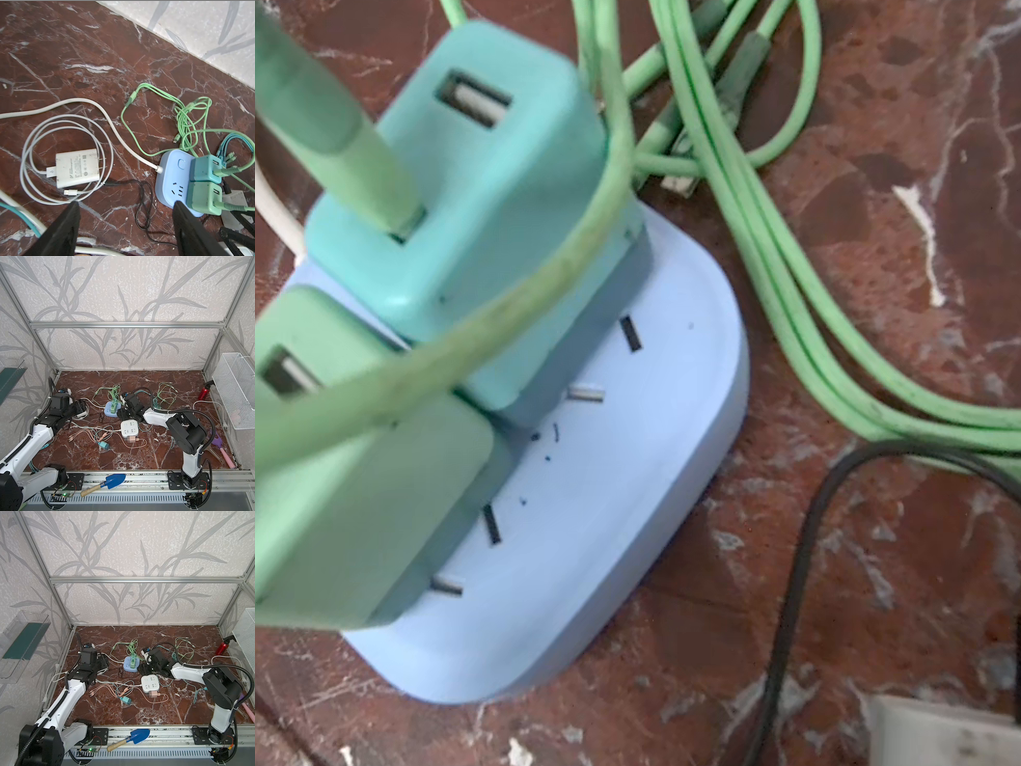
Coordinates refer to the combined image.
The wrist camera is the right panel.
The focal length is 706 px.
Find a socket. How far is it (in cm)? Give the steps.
Position in the image: (584, 534)
Endpoints: (427, 702), (725, 274)
Span in pixels = √((725 − 427)² + (702 − 274)²) = 522 px
Physical span ≈ 9.0 cm
Depth = focal length × physical span / span in pixels = 706 × 9.0 / 522 = 12.2 cm
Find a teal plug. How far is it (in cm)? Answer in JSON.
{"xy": [488, 178], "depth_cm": 9.0}
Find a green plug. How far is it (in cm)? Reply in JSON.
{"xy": [337, 493], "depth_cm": 9.0}
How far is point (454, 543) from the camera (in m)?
0.13
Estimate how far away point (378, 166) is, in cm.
8.0
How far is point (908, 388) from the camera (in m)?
0.14
